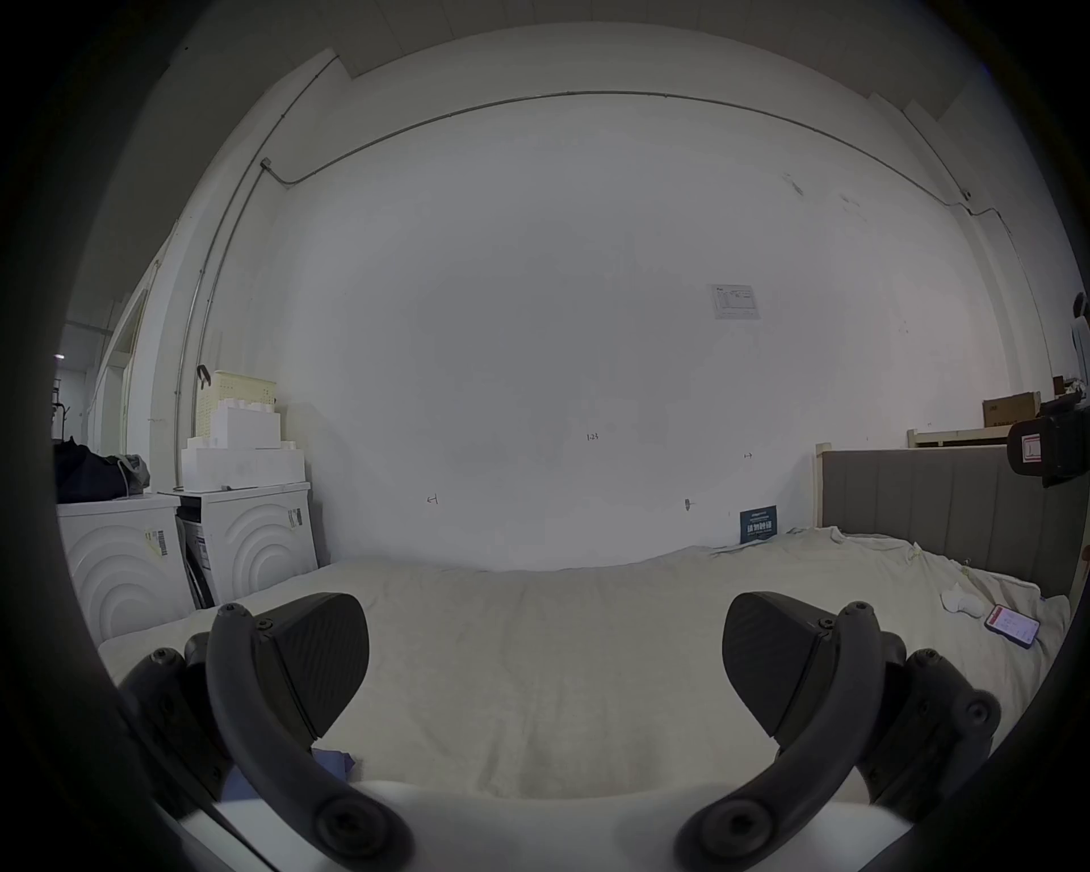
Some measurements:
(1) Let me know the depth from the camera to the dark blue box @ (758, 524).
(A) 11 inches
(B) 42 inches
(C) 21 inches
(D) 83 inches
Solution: (B) 42 inches
